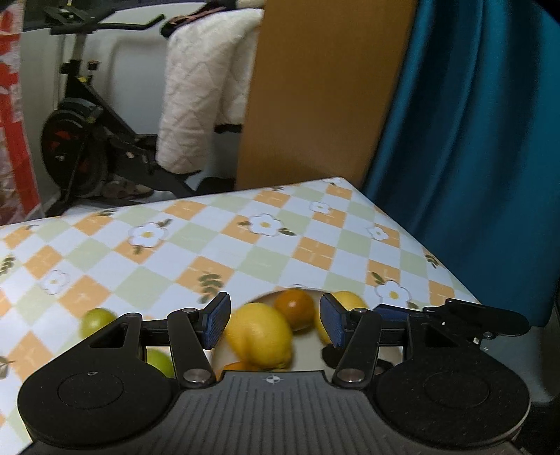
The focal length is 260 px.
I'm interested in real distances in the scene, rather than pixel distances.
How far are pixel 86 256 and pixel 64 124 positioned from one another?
95.3 cm

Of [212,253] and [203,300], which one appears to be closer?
[203,300]

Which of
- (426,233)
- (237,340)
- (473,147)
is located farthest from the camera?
(426,233)

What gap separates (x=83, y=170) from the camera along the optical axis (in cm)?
92.9

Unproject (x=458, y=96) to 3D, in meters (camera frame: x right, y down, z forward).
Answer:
(0.373, -0.285, 0.373)

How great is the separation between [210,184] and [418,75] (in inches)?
40.42

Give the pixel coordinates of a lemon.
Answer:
[260,334]

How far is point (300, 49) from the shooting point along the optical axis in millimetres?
428

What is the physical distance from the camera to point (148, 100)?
1022 millimetres

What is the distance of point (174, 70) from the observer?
1.949 feet

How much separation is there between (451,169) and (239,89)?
0.576 metres

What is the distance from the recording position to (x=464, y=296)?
34.7 cm

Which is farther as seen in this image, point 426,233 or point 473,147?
point 426,233

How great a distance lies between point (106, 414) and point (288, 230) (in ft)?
1.231

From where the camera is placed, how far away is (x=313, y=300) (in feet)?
0.858

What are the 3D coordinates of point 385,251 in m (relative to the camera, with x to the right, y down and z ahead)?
(0.184, 0.023, 0.404)

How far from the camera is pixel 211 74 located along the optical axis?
22.36 inches

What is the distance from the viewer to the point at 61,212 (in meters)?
1.006
